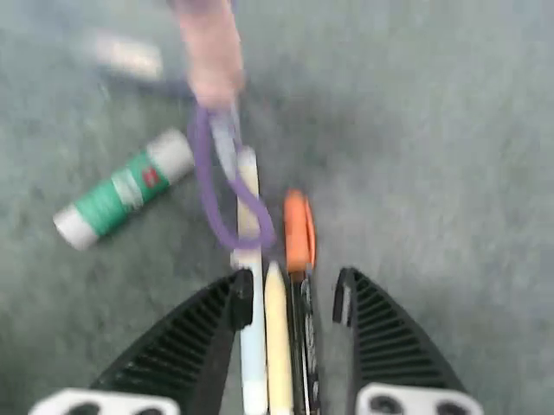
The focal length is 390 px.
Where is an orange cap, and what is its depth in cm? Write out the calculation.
Pixel: (299, 229)
Endpoints: (284, 231), (315, 230)
Span in pixels = √((315 - 284)² + (231 - 230)²) = 31 px
True span ≈ 1.7 cm
Distance = focal length · true span / span in pixels = 390 · 1.7 / 31 = 21.4 cm
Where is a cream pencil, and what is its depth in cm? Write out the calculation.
Pixel: (276, 328)
Endpoints: (267, 339), (289, 338)
Span in pixels = √((289 - 267)² + (339 - 338)²) = 22 px
True span ≈ 1.1 cm
Distance = focal length · true span / span in pixels = 390 · 1.1 / 22 = 19.5 cm
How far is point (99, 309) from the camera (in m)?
0.201
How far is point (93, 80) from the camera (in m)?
0.260
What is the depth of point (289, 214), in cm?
21.8
